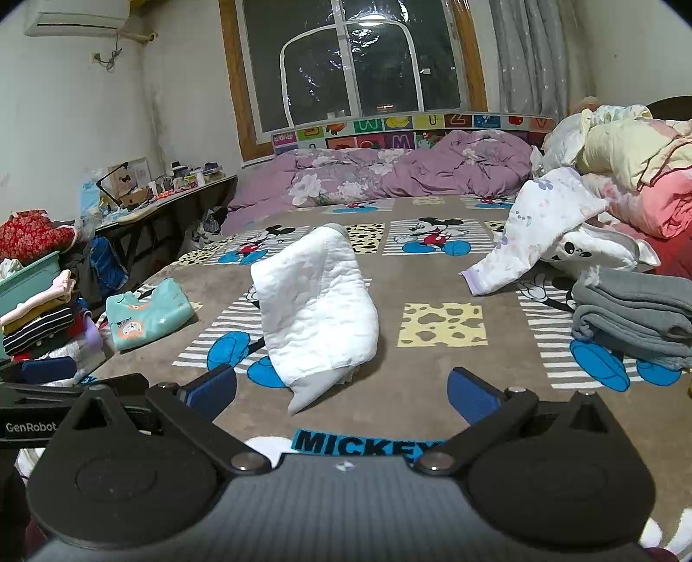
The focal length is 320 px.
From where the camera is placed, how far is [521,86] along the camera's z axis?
4.223 ft

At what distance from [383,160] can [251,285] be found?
116.4 centimetres

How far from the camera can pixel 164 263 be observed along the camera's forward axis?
202.9 centimetres

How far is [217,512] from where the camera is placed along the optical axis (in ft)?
0.132

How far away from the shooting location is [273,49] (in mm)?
1522

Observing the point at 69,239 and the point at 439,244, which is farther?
the point at 69,239

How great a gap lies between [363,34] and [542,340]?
182.0cm

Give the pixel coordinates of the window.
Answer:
(359, 60)

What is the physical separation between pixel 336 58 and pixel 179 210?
151.4cm

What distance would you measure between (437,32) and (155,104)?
1.971 m

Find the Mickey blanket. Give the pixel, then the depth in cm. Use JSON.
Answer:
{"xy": [433, 276], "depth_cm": 66.8}

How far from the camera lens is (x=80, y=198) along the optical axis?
1.300 meters

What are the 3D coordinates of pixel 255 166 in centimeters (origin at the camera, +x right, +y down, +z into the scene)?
(-55.1, -80.2, 189.4)

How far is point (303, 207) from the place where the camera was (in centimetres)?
150.9

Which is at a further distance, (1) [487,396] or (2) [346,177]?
(2) [346,177]

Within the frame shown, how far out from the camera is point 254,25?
1.454 metres

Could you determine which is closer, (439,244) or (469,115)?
(439,244)

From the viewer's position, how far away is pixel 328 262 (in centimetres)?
43.7

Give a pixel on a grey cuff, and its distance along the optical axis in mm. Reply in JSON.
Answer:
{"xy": [309, 391], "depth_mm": 389}

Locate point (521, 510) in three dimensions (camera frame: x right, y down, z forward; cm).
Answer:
(3.0, 3.6, 3.8)
